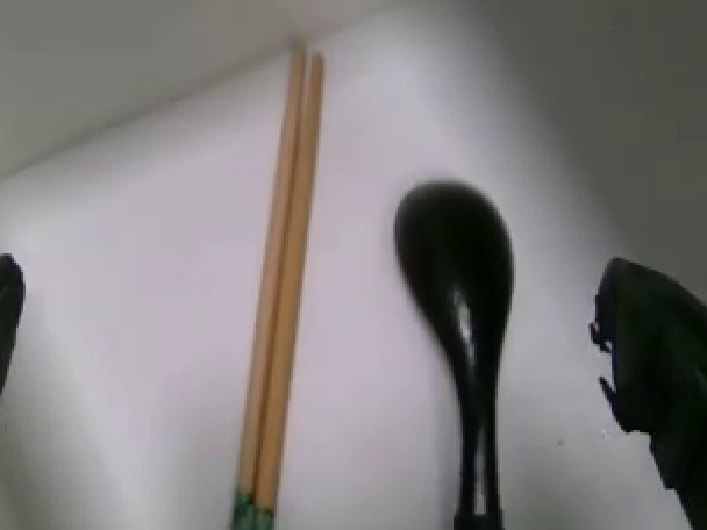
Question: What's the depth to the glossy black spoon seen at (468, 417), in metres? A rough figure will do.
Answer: approximately 0.23 metres

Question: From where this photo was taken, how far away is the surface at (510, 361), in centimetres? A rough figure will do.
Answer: approximately 24 centimetres

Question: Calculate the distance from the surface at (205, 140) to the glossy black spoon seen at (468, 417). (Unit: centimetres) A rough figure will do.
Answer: approximately 13 centimetres

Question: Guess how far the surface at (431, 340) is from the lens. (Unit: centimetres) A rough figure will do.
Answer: approximately 24 centimetres

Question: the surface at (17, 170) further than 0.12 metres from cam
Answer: yes

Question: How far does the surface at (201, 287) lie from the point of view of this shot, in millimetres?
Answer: approximately 249 millimetres

